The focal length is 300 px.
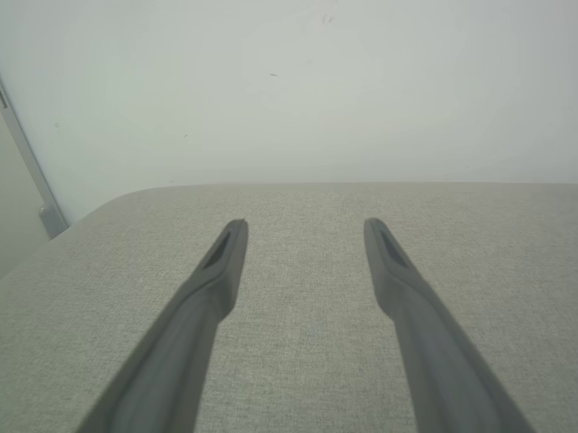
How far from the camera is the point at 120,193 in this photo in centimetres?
80.5

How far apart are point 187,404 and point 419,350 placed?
5.1cm

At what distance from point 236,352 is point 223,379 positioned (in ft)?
0.071

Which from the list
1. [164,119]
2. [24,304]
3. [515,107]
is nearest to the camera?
[24,304]

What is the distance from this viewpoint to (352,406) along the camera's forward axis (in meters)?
0.195

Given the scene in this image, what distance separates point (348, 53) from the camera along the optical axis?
55.0 cm

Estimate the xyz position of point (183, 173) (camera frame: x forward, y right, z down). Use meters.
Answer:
(0.747, -0.257, -0.107)

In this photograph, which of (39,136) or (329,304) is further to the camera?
(39,136)

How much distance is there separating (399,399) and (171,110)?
0.681m

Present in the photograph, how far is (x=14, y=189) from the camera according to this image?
2.451 feet

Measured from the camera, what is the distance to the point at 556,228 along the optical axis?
1.051 feet

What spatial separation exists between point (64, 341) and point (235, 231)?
0.261 metres

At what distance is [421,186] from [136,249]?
0.414 m

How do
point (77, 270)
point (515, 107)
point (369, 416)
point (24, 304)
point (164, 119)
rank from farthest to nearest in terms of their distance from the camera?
point (164, 119) > point (515, 107) > point (77, 270) > point (24, 304) > point (369, 416)

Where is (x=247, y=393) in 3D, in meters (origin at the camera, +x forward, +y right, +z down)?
(0.211, -0.029, 0.124)

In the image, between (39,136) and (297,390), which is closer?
(297,390)

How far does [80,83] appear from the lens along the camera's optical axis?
669mm

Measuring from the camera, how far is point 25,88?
0.694 meters

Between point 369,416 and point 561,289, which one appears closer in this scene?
point 369,416

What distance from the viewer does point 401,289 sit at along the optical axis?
7.3 cm

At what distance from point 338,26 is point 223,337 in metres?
0.556

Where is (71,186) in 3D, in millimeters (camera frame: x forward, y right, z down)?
(825, -577, -80)

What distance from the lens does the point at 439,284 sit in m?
0.266
